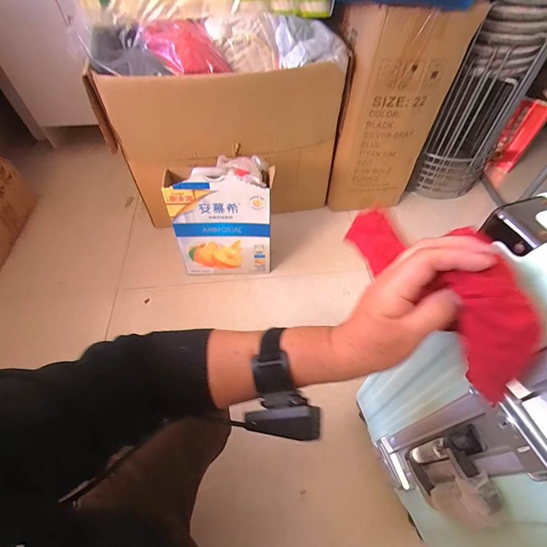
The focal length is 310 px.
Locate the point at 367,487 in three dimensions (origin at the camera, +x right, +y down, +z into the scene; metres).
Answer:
(0.205, 0.464, 0.685)

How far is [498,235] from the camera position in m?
0.258

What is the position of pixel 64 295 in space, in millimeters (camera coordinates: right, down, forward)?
(-692, 73, 1042)

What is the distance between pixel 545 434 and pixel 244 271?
82.7 cm

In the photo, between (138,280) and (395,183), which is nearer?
(138,280)

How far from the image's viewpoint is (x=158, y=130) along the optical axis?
36.35 inches

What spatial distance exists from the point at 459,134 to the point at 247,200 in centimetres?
76.8

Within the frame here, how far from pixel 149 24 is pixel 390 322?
3.019 feet

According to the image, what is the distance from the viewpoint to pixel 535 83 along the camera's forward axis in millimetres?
1102

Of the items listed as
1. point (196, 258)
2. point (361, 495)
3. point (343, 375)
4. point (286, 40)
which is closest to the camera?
point (343, 375)

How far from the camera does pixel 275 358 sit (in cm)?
28.3

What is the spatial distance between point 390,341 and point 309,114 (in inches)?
31.29

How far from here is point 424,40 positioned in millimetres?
727

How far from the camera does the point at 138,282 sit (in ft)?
3.192

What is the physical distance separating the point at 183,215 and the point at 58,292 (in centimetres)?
56.7

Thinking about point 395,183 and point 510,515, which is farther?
point 395,183

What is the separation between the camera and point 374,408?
615mm

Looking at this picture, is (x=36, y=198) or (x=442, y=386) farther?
(x=36, y=198)

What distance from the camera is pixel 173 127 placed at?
88.5cm

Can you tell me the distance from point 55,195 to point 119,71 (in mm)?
630

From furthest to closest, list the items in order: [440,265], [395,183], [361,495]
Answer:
[395,183]
[361,495]
[440,265]

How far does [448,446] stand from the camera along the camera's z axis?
354mm

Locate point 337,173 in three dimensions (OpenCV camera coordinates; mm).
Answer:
(214, -335, 1059)
